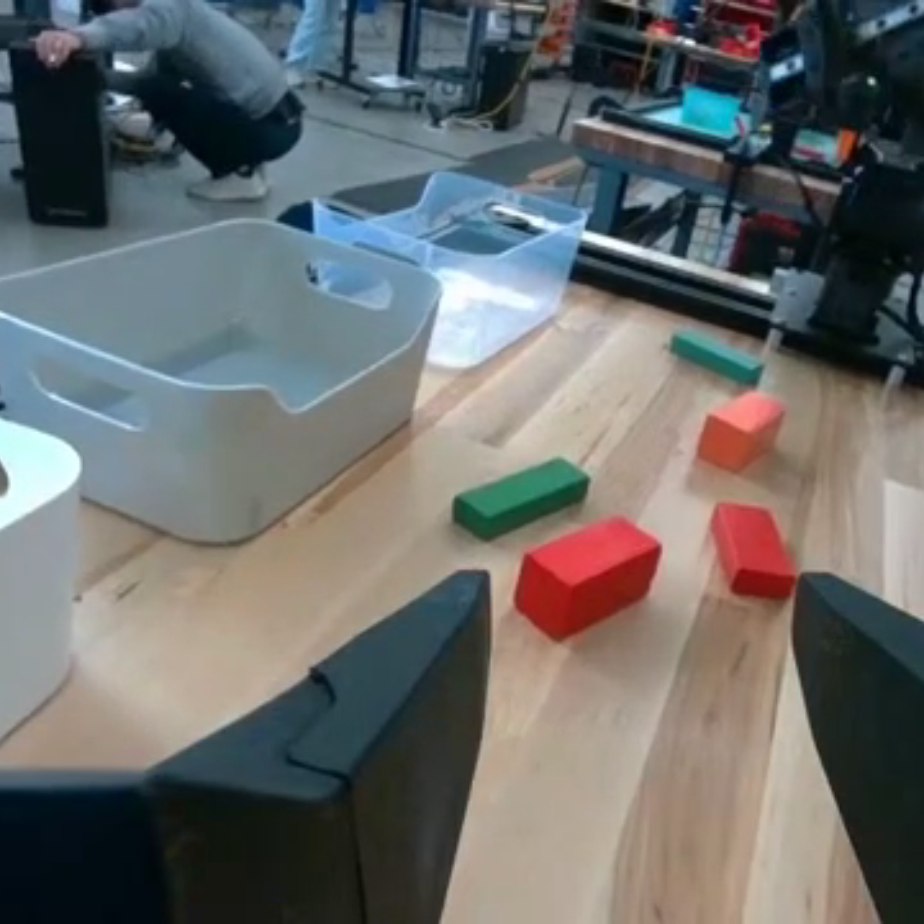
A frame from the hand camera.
Which way the white bin located at (196, 435) moves to reach the red block located at (589, 573), left or right in the image: right.
Measured against the green block located at (509, 501), the white bin located at (196, 435) falls to the left in the image.
